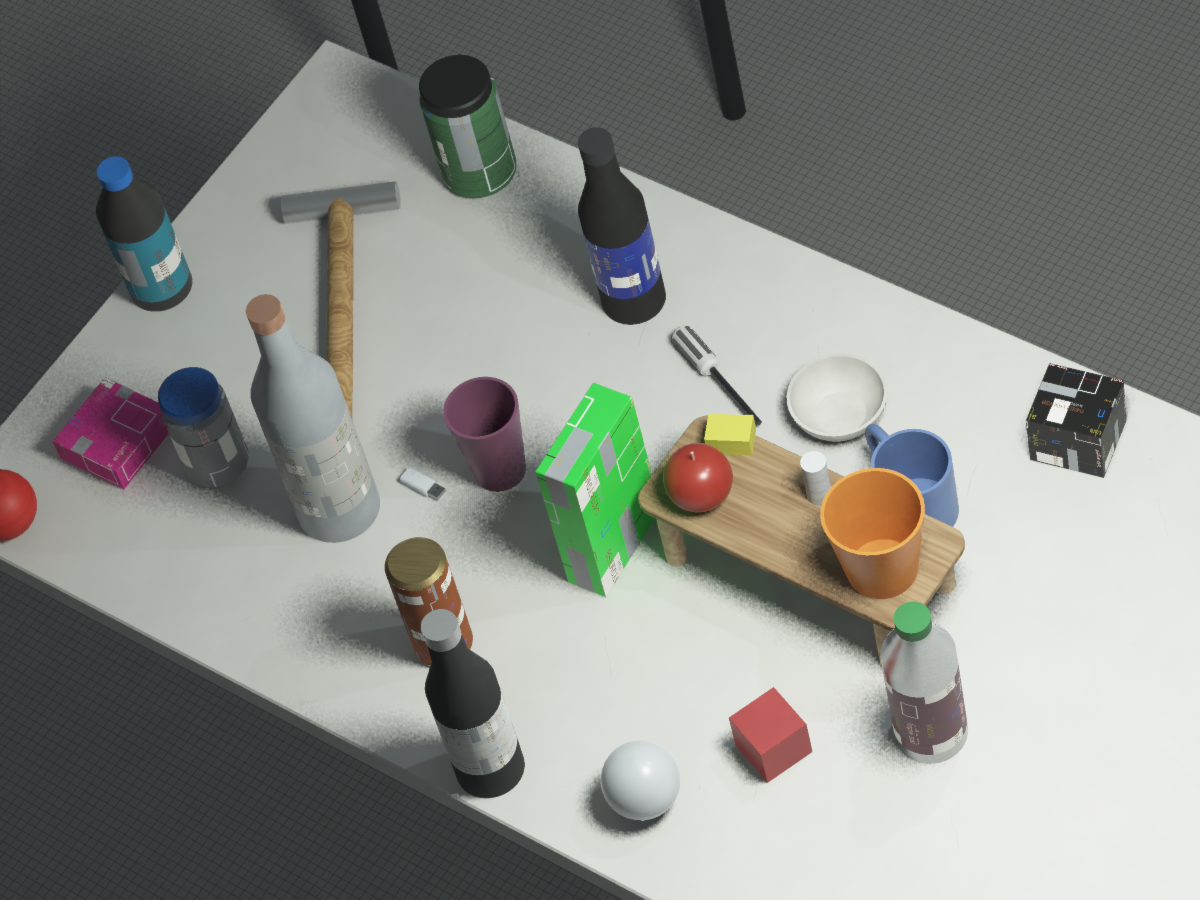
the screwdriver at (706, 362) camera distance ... 3.46 metres
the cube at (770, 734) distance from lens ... 3.20 metres
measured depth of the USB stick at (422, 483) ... 3.45 metres
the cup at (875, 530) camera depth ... 3.23 metres
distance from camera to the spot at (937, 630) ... 3.11 metres
